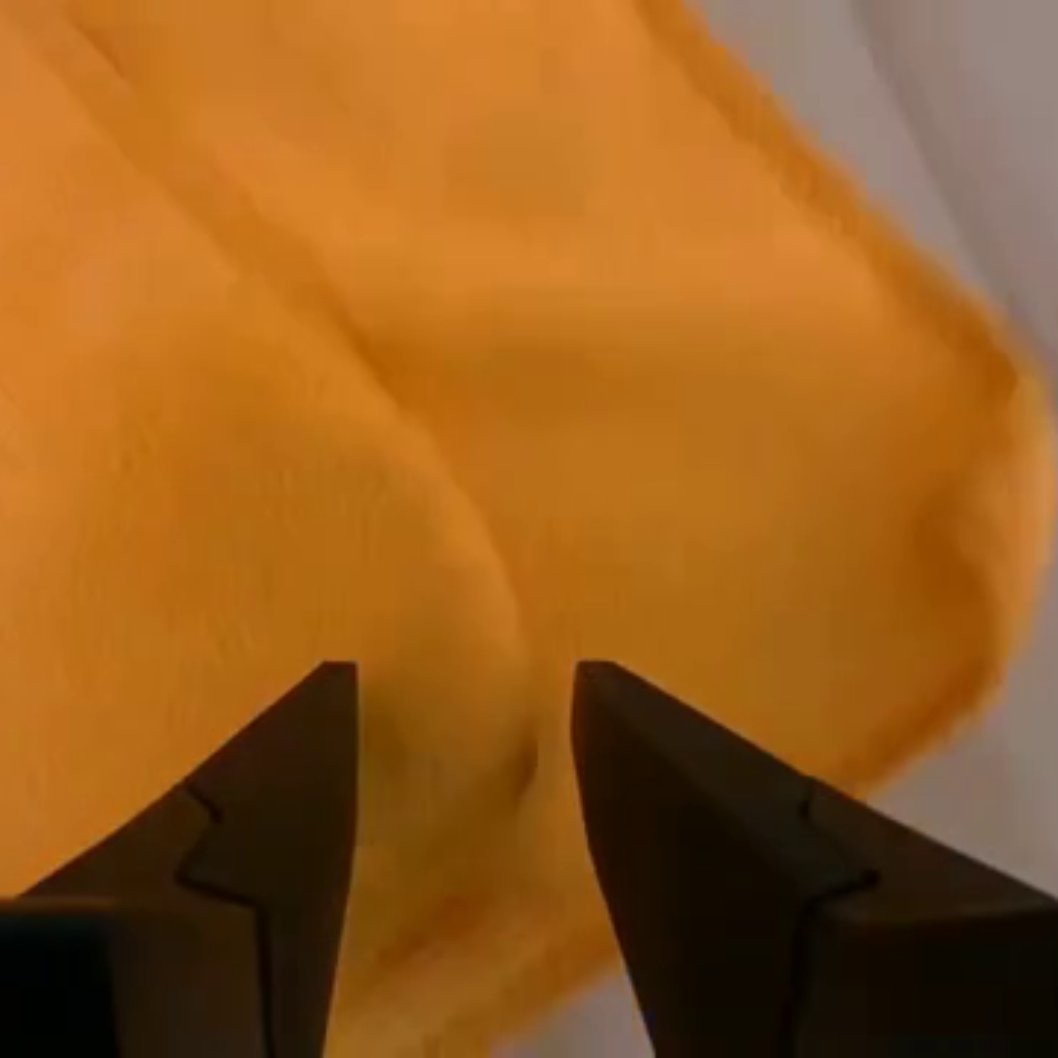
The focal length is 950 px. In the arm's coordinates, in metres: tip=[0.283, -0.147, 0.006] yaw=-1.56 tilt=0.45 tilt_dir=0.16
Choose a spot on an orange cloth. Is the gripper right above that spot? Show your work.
Orange cloth: at (471, 630)
Going straight down, the gripper lands at: (483, 691)
Gap right in the picture ≈ -0.001 m
Gap up in the picture ≈ 0.007 m
Picture right, in the arm's axes = (cos(yaw), sin(yaw)) = (cos(-1.56), sin(-1.56)) = (0.011, -1.000)
Picture up, in the arm's axes = (-sin(yaw), cos(yaw)) = (1.000, 0.011)
Move = gap right × picture right + gap up × picture up = -0.001 × (0.011, -1.000) + 0.007 × (1.000, 0.011) = (0.007, 0.001) m
New position = tip + move = (0.283, -0.147) + (0.007, 0.001) = (0.290, -0.146) m
Distance to move = √(0.007² + 0.001²) = 0.007 m
Lined up (within 0.02 m)? 0.007 < 0.02, so yes
